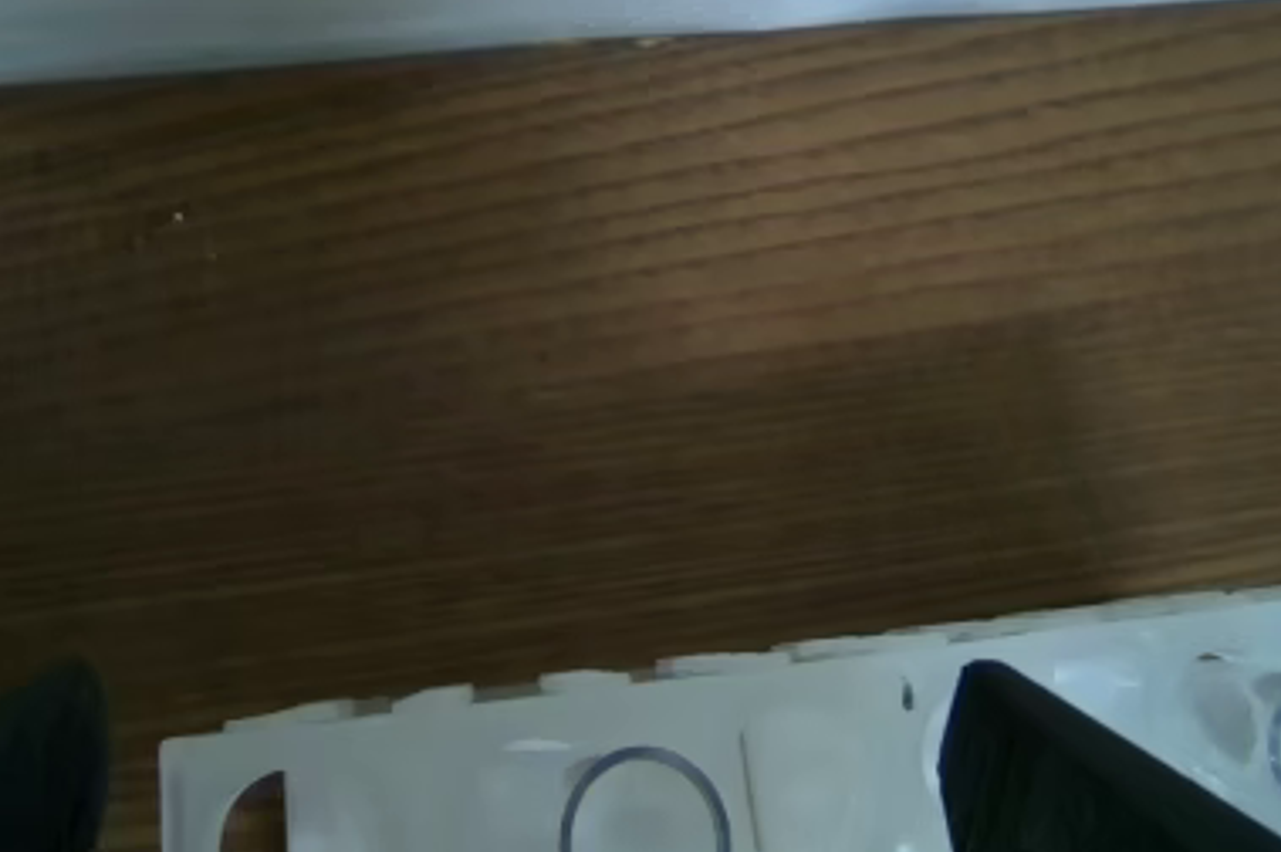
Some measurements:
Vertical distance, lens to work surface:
9.3 in
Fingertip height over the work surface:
5.3 in
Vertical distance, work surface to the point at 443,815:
3.4 in
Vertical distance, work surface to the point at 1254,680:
3.5 in
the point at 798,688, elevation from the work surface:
3.5 in
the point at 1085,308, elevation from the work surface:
0.0 in
